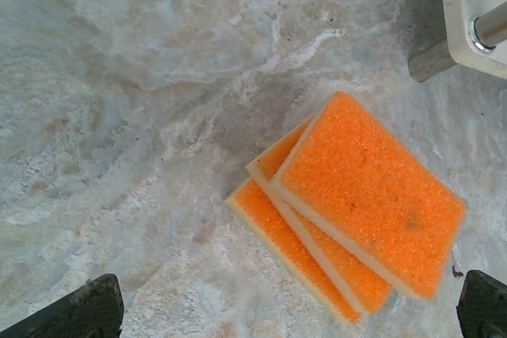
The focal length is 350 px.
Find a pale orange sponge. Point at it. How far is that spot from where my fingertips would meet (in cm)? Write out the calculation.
Where the fingertips would meet: pixel (290, 292), depth: about 9.6 cm
Pale orange sponge: pixel (349, 176), depth: about 19.0 cm
Ahead = object depth - fingertip depth = 19.0 - 9.6 = 9.4 cm
Right of the fingertips: about 3.3 cm
Down from the fingertips: about -3.0 cm
Straight-line distance = sqrt(ahead^2 + right^2 + down^2) = sqrt(9.4^2 + 3.3^2 + (-3.0)^2) = 10.4 cm
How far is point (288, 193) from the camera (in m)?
0.18
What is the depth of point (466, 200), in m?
0.32
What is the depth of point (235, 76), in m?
0.24
